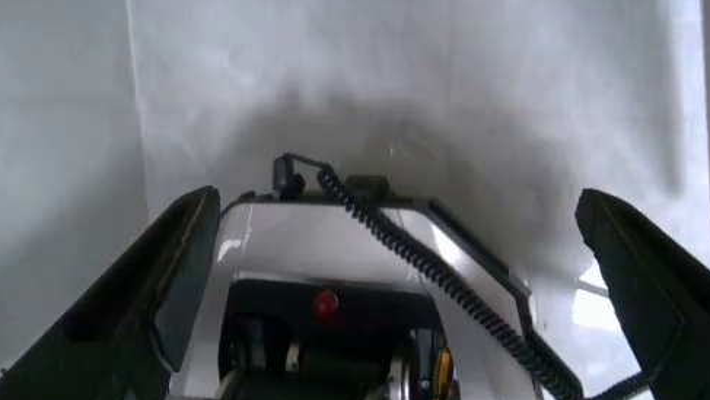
depth of the surface at (145, 172) (cm) ... 89.2
distance the surface at (324, 69) to the surface at (190, 48) (cm) ... 24.2
proximity winner the surface at (441, 330) vs the surface at (324, 69) ... surface at (441, 330)
depth reading for the surface at (238, 224) (cm) ... 57.4
